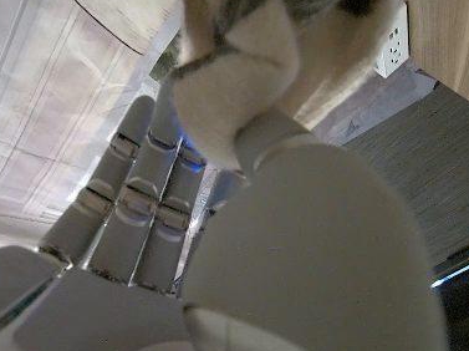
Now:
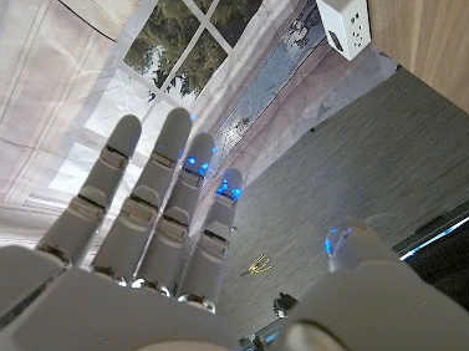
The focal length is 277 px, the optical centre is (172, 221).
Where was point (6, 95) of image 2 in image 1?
[30, 106]
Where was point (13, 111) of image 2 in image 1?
[35, 122]
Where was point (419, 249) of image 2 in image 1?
[450, 278]
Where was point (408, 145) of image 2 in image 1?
[439, 166]
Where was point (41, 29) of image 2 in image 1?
[68, 41]
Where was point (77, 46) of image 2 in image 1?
[104, 59]
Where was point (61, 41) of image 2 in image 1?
[87, 54]
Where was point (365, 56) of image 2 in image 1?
[399, 74]
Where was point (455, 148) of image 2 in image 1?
out of view
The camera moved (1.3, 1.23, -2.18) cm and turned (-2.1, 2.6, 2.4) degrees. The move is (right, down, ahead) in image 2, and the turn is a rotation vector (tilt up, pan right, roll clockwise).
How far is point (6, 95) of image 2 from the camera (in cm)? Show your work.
Match in image 1: (30, 106)
Lens distortion: small, but non-square pixels can throw off triangulation
Depth: about 38.2 cm
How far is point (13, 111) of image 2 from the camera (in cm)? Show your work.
Match in image 1: (35, 122)
Lens distortion: small, but non-square pixels can throw off triangulation
Depth: about 40.0 cm
